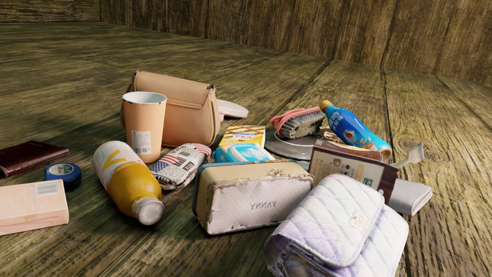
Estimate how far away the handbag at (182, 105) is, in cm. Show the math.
Edges: (126, 91), (216, 90)
Physical size across the line of sight ≈ 18.9 cm
Apparent size = √((216 − 126)² + (91 − 90)²) = 90 px
Focal length ≈ 350 px
Distance from the camera = focal length × physical size ÷ apparent size = 350 × 18.9 ÷ 90 = 73.5 cm
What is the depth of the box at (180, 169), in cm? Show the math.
Edges: (158, 182), (210, 148)
Physical size across the line of sight ≈ 11.1 cm
Apparent size = √((210 − 158)² + (182 − 148)²) = 62 px
Distance from the camera = focal length × physical size ÷ apparent size = 350 × 11.1 ÷ 62 = 62.7 cm
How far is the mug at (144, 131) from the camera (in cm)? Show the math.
Edges: (145, 91), (145, 163)
Physical size across the line of sight ≈ 13.5 cm
Apparent size = 163 − 91 = 72 px
Distance from the camera = focal length × physical size ÷ apparent size = 350 × 13.5 ÷ 72 = 65.6 cm
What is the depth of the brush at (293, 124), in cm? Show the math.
Edges: (276, 129), (325, 115)
Physical size across the line of sight ≈ 12.2 cm
Apparent size = √((325 − 276)² + (129 − 115)²) = 51 px
Distance from the camera = focal length × physical size ÷ apparent size = 350 × 12.2 ÷ 51 = 83.7 cm
